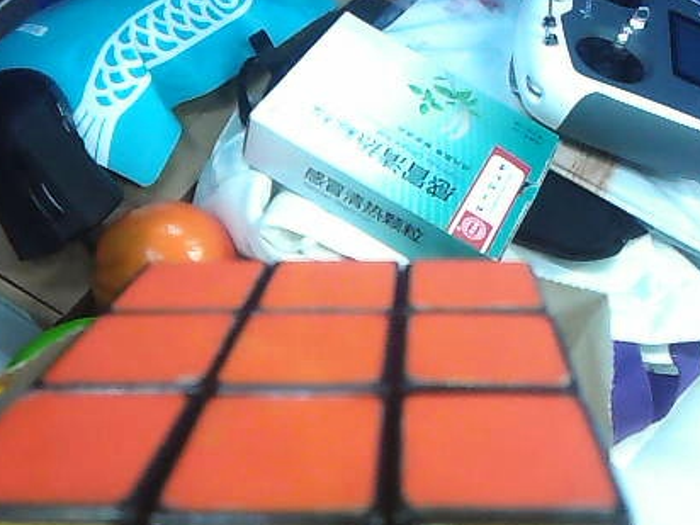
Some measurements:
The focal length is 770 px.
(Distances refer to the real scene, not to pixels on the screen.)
Question: distance from the point at (498, 491) to the point at (488, 223)?
Answer: Roughly 34.0 cm.

Question: distance from camera to the point at (568, 316)?
Answer: Roughly 11.2 cm.

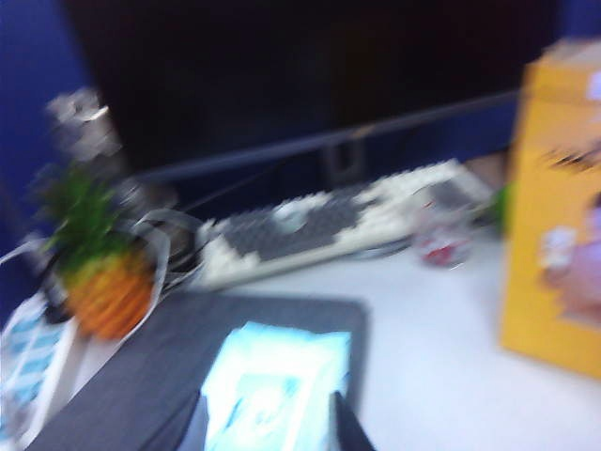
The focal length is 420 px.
Question: distance from the point at (400, 281) to the point at (458, 94)?
Answer: Roughly 26.9 cm.

Question: distance from camera to the point at (109, 344)?
Answer: Roughly 53.8 cm.

